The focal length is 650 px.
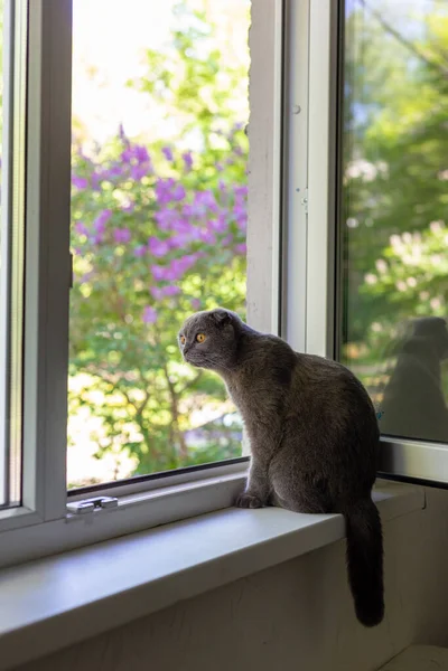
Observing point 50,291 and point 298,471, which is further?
point 298,471

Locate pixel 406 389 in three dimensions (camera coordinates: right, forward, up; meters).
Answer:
(0.39, 1.38, -0.12)

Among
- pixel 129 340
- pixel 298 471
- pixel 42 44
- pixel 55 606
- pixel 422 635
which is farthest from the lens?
pixel 129 340

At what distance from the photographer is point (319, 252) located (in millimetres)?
1412

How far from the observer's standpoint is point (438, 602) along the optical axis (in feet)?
4.75

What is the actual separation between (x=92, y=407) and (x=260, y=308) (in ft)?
2.94

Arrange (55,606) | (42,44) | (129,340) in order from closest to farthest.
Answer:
1. (55,606)
2. (42,44)
3. (129,340)

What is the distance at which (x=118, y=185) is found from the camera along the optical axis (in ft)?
7.42

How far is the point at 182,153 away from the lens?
7.83 ft

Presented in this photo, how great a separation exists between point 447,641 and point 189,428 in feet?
3.65

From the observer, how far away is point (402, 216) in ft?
4.50

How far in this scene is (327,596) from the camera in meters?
1.15

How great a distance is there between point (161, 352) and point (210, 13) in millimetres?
1285

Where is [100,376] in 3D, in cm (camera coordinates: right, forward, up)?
(-42, 220, -14)

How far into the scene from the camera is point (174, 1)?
2.32 meters

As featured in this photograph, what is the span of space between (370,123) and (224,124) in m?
1.14

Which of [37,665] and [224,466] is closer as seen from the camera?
[37,665]

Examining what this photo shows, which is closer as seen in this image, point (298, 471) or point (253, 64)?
point (298, 471)

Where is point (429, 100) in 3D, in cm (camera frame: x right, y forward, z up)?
(42, 132, 48)

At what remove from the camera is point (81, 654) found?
2.49 feet

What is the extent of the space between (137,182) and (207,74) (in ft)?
1.75

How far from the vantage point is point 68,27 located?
0.92 m

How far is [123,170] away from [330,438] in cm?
147
